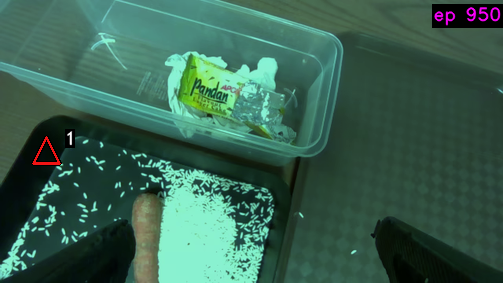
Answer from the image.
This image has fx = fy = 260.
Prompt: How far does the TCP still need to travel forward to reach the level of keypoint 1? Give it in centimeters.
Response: 16.6 cm

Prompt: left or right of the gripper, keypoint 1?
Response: Left

